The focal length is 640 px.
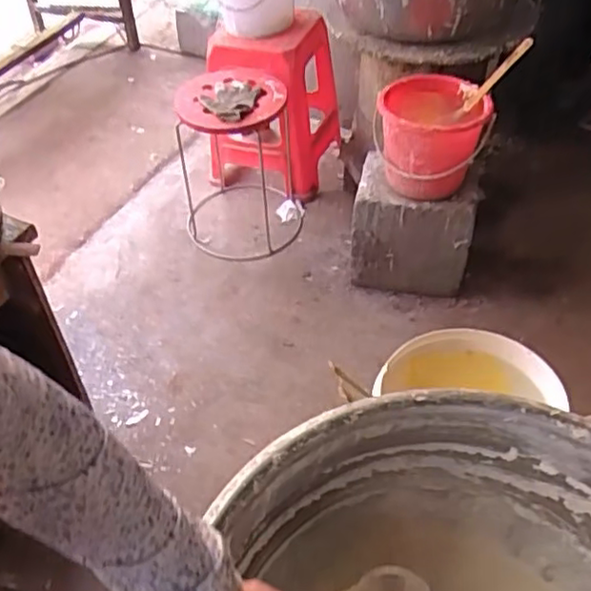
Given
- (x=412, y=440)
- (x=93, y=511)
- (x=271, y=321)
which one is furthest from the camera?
(x=271, y=321)

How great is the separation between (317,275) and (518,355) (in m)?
0.946

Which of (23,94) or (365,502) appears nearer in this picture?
(365,502)

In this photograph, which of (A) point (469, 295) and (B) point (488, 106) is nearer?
(B) point (488, 106)

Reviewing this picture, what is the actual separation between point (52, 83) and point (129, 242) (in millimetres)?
1068

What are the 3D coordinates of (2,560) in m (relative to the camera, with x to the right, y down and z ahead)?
(-0.615, 0.555, 1.286)

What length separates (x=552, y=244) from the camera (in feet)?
6.413

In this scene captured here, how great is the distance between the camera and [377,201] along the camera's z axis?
63.86 inches

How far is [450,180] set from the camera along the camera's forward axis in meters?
1.577

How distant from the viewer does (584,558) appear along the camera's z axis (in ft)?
2.489

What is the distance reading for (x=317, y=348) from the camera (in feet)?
5.435

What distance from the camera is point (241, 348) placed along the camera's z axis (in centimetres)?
167.9

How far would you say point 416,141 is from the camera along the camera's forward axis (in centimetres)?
150.9

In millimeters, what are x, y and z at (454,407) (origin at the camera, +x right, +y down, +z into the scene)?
(180, 129, 737)

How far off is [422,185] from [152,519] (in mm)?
1280

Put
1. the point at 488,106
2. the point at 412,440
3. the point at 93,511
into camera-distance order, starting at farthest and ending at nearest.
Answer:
the point at 488,106, the point at 412,440, the point at 93,511

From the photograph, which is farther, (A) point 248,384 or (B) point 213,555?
(A) point 248,384

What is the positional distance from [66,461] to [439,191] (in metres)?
1.356

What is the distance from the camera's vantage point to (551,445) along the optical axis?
72.8 centimetres

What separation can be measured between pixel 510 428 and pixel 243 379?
0.948 metres

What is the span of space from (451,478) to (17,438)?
0.585 meters

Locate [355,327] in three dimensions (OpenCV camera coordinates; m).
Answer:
(0.153, 0.086, 1.689)

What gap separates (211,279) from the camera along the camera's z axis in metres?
1.854
